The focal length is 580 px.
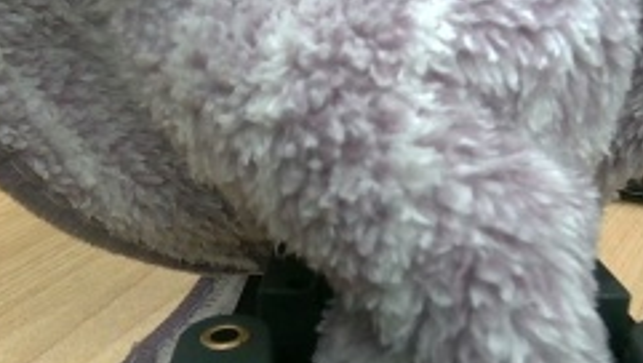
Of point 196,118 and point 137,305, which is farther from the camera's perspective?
point 137,305

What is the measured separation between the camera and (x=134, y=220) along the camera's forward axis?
0.081 m

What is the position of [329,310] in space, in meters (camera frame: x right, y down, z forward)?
(0.001, 0.017, 0.073)

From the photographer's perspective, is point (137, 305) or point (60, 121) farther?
point (137, 305)

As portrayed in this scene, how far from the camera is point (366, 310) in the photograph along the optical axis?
0.064m

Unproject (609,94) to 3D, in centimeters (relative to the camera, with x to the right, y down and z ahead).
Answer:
(3.3, -1.0, 6.6)

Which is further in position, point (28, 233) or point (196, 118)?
point (28, 233)

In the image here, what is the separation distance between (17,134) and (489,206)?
0.186 feet

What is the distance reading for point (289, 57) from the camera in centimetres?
6.4

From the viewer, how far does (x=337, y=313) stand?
0.071 metres

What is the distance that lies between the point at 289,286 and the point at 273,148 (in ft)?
0.076

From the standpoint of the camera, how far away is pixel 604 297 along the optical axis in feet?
0.228

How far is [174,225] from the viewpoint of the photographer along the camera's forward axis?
3.26 inches

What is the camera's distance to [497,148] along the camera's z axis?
0.203ft

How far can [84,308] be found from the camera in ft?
0.543

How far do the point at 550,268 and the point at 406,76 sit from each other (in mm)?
25

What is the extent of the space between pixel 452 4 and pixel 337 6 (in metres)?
0.013

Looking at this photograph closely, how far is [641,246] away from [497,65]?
0.152m

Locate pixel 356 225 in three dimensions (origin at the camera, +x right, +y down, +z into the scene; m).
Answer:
(0.004, 0.005, 0.061)

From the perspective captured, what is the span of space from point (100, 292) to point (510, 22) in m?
0.144

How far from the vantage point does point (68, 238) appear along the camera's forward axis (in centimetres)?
18.3
